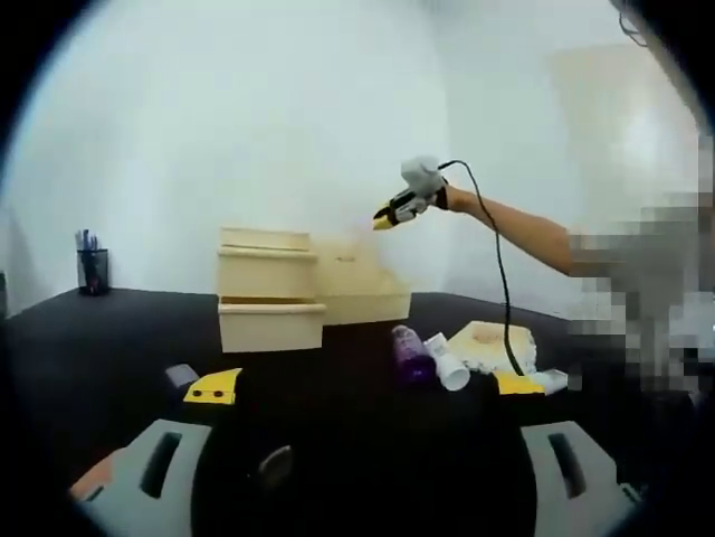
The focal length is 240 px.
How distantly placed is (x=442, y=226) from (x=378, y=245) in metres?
0.29

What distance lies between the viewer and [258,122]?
48.2 cm

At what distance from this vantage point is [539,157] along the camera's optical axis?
49.6 cm

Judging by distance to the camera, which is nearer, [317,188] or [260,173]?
[260,173]

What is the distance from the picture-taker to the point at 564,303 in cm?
45.9

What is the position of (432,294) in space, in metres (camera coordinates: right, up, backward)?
(0.243, -0.091, -0.790)

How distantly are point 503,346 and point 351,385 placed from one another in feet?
0.67

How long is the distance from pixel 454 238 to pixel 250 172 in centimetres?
69.2

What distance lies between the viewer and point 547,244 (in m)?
0.30

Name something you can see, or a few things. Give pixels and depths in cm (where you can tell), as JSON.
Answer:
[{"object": "dark table", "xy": [89, 347]}, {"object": "purple bottle", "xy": [411, 356], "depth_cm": 22.2}, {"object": "white tube", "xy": [449, 363], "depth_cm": 21.2}]

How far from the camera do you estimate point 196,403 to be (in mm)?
64

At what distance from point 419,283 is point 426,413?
0.65 metres

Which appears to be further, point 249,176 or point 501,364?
point 249,176

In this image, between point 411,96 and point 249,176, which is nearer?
point 249,176

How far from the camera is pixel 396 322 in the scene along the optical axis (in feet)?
1.40

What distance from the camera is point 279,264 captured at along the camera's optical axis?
272 mm

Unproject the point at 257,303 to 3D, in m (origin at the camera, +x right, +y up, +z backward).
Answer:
(-0.128, -0.043, -0.266)

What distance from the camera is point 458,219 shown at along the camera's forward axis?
790 millimetres
